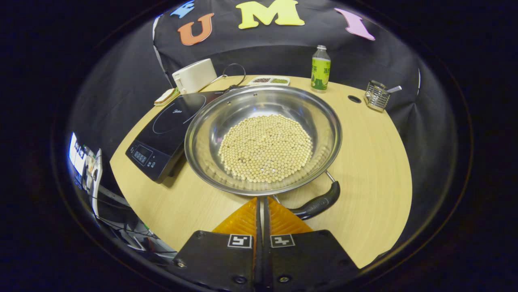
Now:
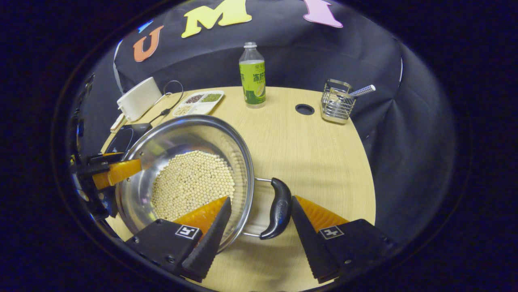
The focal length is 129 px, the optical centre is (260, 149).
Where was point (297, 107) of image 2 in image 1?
[348, 97]
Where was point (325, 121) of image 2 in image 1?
[370, 108]
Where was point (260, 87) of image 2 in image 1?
[326, 78]
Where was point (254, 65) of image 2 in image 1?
[325, 61]
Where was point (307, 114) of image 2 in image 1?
[357, 102]
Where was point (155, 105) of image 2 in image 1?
[211, 83]
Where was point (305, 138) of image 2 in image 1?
[360, 117]
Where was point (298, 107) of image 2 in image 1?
[349, 97]
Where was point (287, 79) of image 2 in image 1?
[334, 76]
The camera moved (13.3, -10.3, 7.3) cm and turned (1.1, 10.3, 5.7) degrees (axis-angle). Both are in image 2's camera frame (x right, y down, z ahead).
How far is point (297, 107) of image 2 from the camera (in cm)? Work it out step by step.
Same point in image 1: (348, 97)
Lens distortion: too large to triangulate
Depth by eye: about 34.6 cm
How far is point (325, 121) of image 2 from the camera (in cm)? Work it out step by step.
Same point in image 1: (370, 108)
Lens distortion: too large to triangulate
Depth by eye: about 30.1 cm
